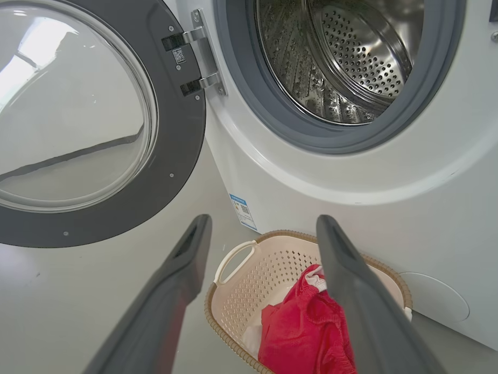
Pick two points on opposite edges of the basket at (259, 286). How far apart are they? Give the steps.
True size ≈ 23.1 cm
Edges: (232, 349), (284, 230)
Apparent size = sqrt((284 - 232)^2 + (349 - 230)^2) = 130 px
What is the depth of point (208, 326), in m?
0.553
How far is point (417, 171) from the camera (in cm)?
32.0
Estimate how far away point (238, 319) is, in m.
0.504
